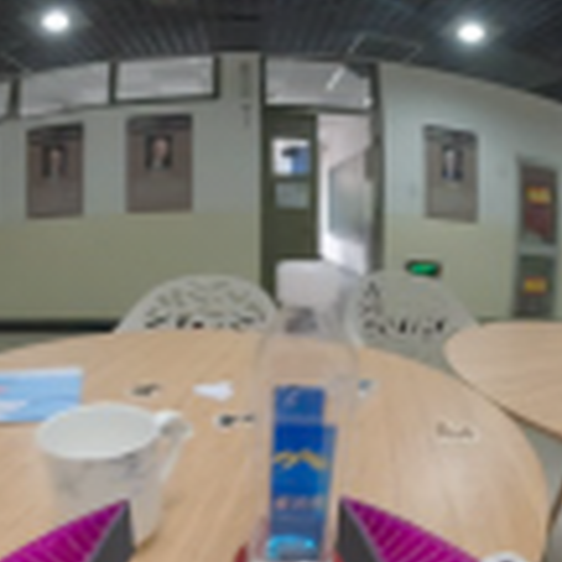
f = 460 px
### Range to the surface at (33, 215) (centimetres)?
Approximately 376.9 cm.

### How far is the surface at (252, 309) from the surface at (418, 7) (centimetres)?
Approximately 285.6 cm.

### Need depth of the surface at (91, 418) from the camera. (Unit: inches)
Approximately 12.5 in.

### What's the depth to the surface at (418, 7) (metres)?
Approximately 2.933 m.

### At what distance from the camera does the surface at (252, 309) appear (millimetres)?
Approximately 1643 mm.

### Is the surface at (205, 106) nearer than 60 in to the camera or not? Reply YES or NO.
NO.

